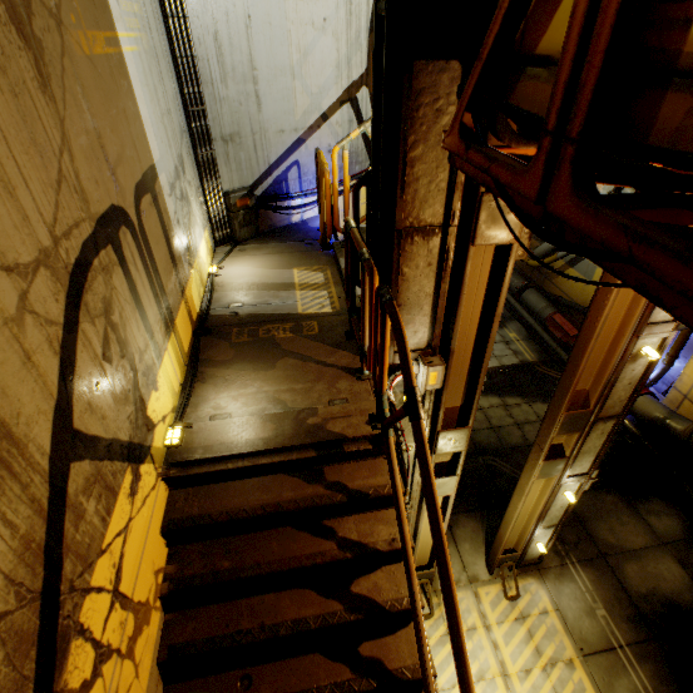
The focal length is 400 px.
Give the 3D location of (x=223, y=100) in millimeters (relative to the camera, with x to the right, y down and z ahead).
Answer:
(-1779, -3588, 5888)

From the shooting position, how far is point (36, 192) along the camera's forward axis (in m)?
2.10

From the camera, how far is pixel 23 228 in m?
1.96

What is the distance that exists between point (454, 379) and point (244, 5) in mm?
5803

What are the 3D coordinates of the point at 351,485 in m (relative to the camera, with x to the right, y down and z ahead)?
(0.05, 1.18, 3.43)

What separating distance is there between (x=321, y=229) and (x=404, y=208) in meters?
3.27

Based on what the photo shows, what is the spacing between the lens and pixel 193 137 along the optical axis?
574 centimetres

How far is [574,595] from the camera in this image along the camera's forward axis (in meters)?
7.85

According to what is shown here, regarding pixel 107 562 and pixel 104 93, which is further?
pixel 104 93

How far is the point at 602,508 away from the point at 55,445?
1093 centimetres

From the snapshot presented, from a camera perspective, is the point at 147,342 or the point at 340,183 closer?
the point at 147,342

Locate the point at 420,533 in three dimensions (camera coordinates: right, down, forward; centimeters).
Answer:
(124, 309, 664)

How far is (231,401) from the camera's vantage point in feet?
12.8

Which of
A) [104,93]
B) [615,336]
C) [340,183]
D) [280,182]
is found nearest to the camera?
[104,93]

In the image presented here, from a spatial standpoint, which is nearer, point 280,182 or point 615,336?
point 615,336

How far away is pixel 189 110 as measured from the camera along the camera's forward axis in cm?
554

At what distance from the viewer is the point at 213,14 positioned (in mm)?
5328

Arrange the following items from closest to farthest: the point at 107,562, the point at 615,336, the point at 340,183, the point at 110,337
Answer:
the point at 107,562, the point at 110,337, the point at 615,336, the point at 340,183

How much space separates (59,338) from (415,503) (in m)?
5.40

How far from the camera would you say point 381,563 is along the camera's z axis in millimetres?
3365

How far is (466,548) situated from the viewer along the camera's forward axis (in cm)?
865

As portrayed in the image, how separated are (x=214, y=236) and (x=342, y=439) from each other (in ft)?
15.0

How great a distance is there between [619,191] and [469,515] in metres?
10.2
